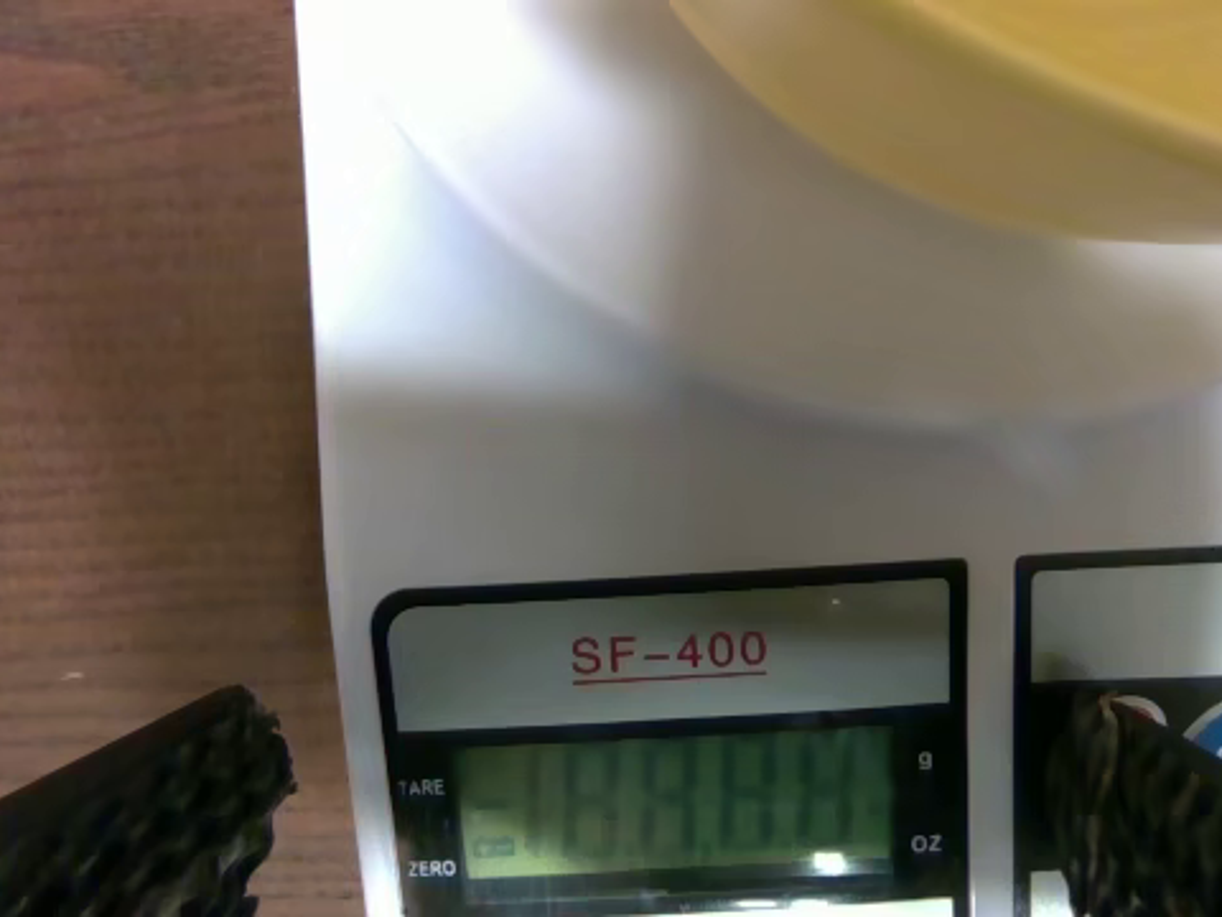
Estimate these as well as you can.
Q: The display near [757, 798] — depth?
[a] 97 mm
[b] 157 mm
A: [a] 97 mm
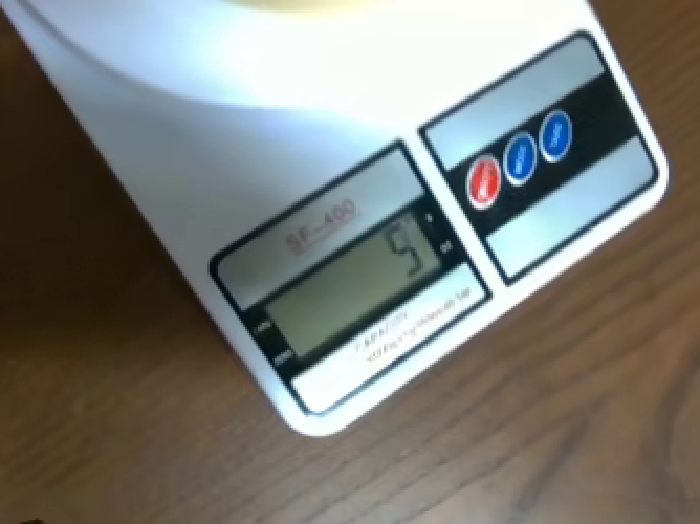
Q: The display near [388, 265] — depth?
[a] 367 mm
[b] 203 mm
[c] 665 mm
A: [b] 203 mm
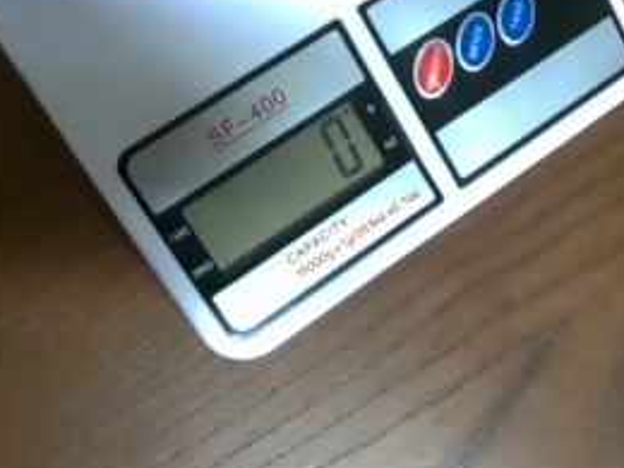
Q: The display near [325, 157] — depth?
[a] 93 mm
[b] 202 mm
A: [b] 202 mm
